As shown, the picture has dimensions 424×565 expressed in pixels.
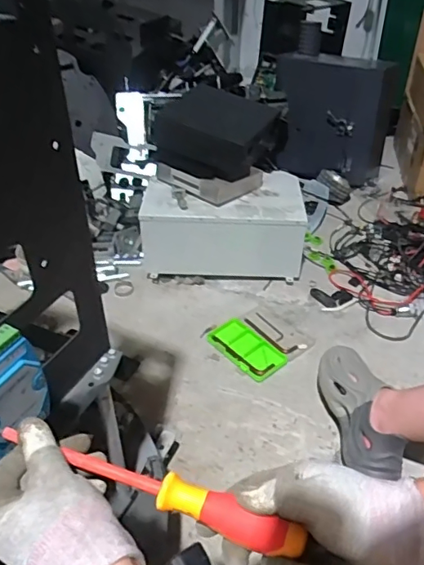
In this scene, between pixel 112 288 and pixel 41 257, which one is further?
pixel 112 288

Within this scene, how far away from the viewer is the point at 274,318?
128.7cm

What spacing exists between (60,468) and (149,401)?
73.9 cm

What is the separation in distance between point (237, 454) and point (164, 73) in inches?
48.42

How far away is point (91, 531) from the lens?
13.64 inches

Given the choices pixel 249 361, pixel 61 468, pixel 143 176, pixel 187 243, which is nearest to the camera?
pixel 61 468

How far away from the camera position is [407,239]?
1.480 m

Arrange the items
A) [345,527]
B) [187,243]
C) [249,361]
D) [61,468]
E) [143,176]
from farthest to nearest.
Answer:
[143,176] > [187,243] > [249,361] > [61,468] > [345,527]

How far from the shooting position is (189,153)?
4.575ft

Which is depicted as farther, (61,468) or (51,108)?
(51,108)

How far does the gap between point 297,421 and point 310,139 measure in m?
1.058

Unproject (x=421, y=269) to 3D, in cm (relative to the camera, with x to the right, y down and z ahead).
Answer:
(58.4, -3.8, 138.6)

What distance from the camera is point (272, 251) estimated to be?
134.9 centimetres

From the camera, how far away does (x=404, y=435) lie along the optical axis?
0.859m

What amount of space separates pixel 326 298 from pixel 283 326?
0.162 metres

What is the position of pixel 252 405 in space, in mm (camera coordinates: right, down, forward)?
(87, 260, 1071)

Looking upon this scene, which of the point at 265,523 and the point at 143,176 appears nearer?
the point at 265,523

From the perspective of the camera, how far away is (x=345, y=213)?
1.656 m

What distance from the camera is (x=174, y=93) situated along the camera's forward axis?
62.30 inches

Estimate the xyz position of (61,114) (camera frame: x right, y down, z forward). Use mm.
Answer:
(-131, -147, 451)

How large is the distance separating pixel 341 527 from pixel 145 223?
1046 millimetres

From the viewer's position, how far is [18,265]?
1.531 feet

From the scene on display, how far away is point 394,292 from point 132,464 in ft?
2.851
